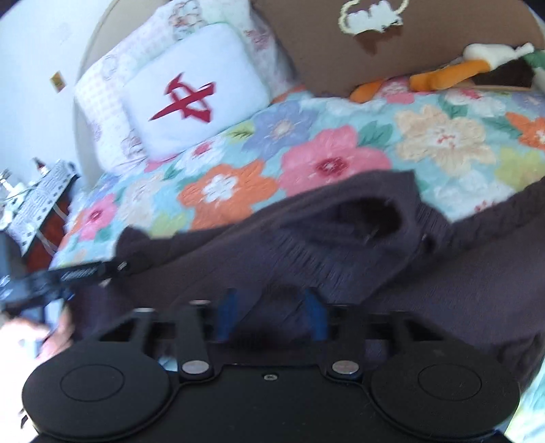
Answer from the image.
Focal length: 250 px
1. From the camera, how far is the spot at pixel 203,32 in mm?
383
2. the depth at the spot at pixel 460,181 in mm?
241
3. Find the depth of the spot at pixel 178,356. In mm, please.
61
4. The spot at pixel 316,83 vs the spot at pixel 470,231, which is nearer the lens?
spot at pixel 470,231
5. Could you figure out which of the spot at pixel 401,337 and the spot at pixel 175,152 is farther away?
spot at pixel 175,152
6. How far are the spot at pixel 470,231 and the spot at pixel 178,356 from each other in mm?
251
